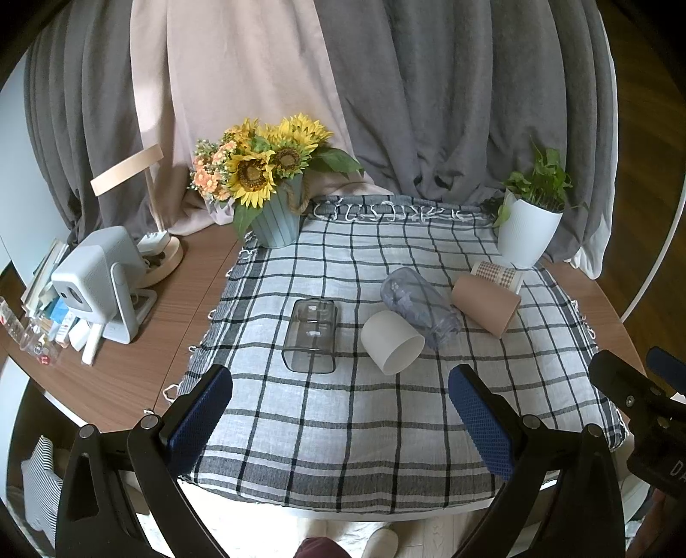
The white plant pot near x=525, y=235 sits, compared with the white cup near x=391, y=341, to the right in the photo.
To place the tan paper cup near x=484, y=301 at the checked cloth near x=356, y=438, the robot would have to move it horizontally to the left in the image.
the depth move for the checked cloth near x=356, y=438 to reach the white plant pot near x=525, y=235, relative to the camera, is farther
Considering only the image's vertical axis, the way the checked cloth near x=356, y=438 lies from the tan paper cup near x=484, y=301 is down.
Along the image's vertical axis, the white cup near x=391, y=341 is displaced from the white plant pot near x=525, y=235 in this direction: down.
